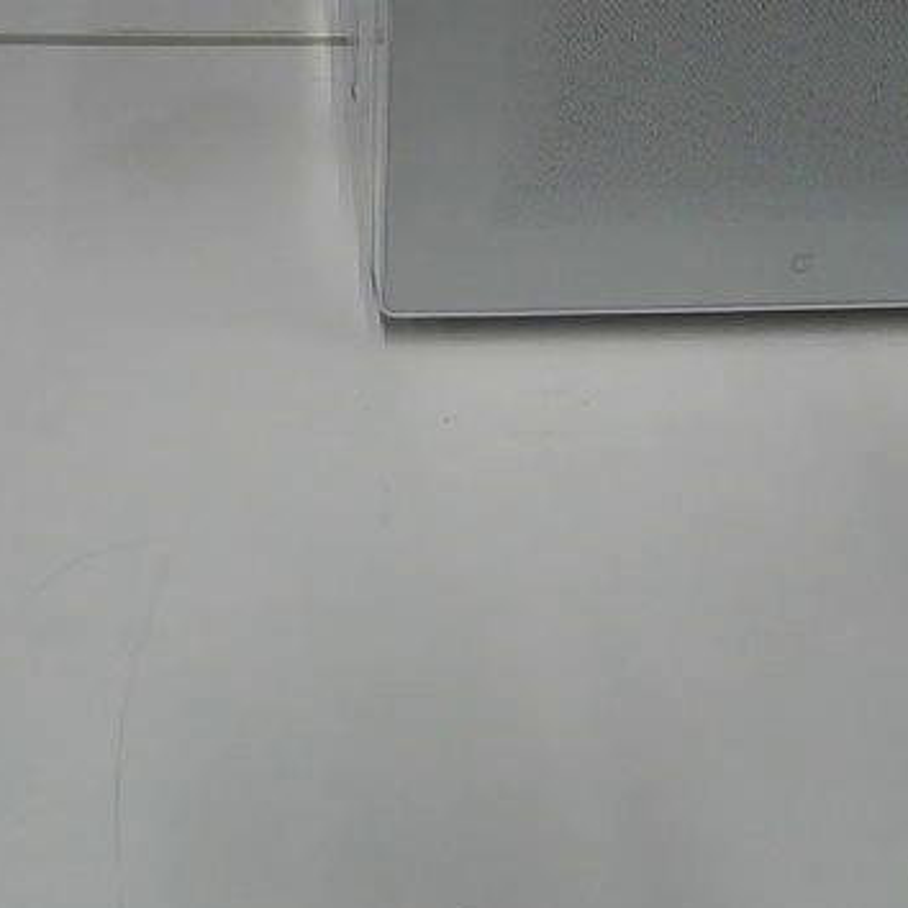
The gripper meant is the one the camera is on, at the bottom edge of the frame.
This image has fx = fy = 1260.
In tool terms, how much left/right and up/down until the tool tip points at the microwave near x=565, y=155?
57 mm to the right, 45 mm up

